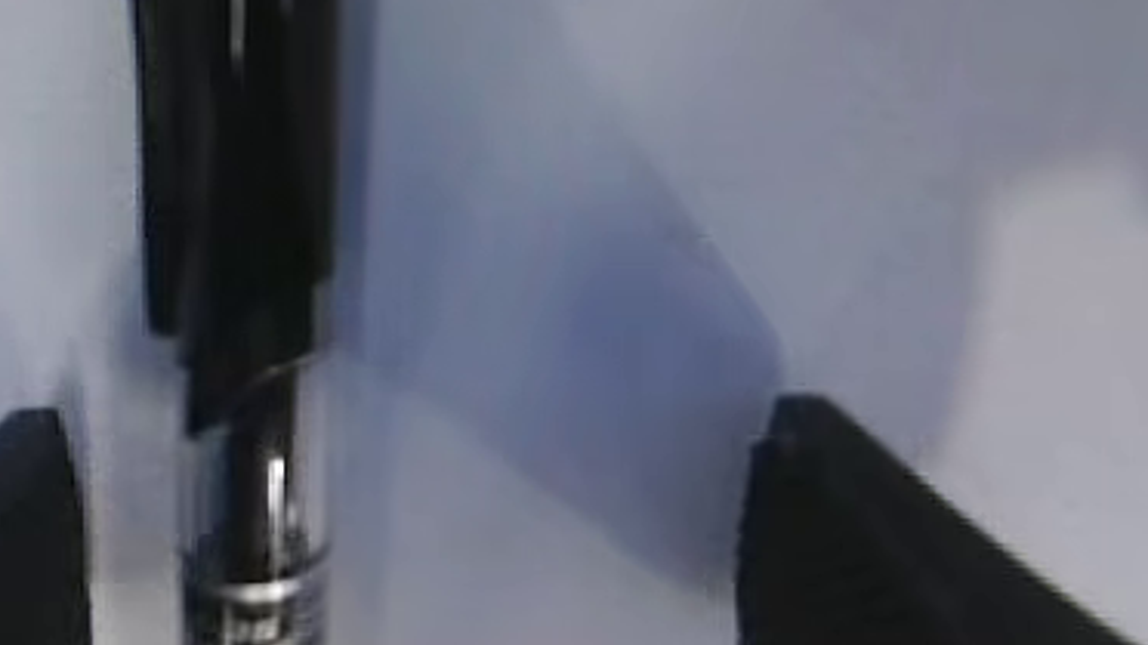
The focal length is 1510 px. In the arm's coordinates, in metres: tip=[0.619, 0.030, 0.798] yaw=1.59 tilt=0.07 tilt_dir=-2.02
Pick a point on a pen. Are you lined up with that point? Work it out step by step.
Pen: at (251, 282)
Spot straight below the gripper: (402, 438)
Error right in the picture ≈ -0.011 m
Error up in the picture ≈ 0.017 m
Picture right, in the arm's axes = (cos(yaw), sin(yaw)) = (cos(1.59), sin(1.59)) = (-0.019, 1.000)
Picture up, in the arm's axes = (-sin(yaw), cos(yaw)) = (-1.000, -0.019)
Move = error right × picture right + error up × picture up = -0.011 × (-0.019, 1.000) + 0.017 × (-1.000, -0.019) = (-0.017, -0.011) m
Target = tip + move = (0.619, 0.030) + (-0.017, -0.011) = (0.602, 0.019) m
Length of the move = √((-0.017)² + (-0.011)²) = 0.02025 m
Lined up (within 0.02 m)? 0.02025 ≥ 0.02, so no
